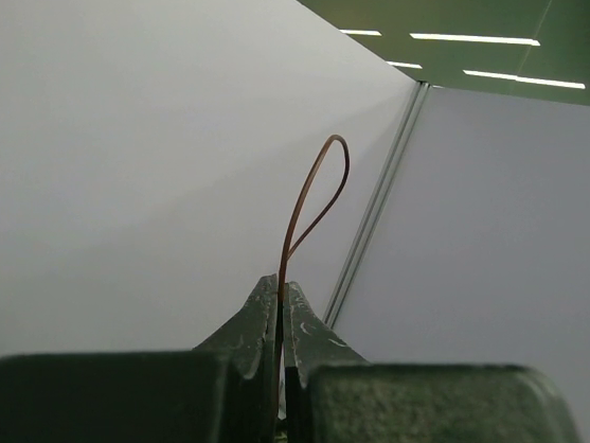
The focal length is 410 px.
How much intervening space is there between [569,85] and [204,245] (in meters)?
3.21

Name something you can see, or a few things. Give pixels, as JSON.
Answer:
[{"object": "brown cable", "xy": [284, 259]}]

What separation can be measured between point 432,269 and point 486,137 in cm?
31.5

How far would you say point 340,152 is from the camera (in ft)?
3.06

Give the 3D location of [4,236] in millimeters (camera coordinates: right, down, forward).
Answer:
(-407, 22, 566)

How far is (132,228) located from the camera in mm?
684

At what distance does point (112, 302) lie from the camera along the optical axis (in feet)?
2.33

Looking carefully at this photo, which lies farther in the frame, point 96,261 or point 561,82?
point 561,82

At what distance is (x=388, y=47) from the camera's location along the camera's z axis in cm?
349.4

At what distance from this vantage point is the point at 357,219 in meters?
1.06

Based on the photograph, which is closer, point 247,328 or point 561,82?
point 247,328

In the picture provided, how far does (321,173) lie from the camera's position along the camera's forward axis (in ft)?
3.02

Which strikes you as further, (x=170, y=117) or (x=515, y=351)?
(x=515, y=351)

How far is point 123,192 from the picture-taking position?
65.3cm

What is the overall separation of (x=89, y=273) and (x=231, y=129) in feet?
1.12

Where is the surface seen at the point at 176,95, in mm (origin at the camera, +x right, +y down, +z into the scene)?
(-187, -197, 652)

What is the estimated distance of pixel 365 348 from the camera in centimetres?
8.8

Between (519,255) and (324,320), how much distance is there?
0.85 m
